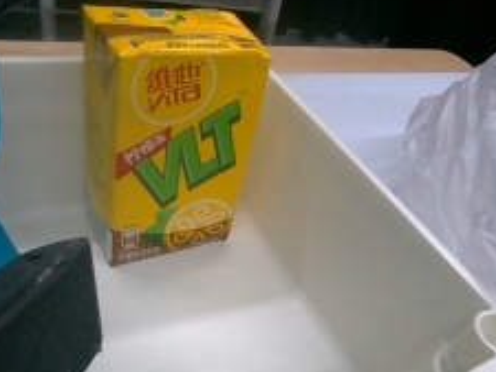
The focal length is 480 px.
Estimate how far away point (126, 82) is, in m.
0.166
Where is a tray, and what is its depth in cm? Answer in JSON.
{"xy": [342, 238], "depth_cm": 21.1}
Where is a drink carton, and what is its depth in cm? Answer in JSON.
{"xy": [175, 130], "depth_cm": 19.3}
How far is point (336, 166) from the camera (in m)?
0.209
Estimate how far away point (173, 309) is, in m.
0.219
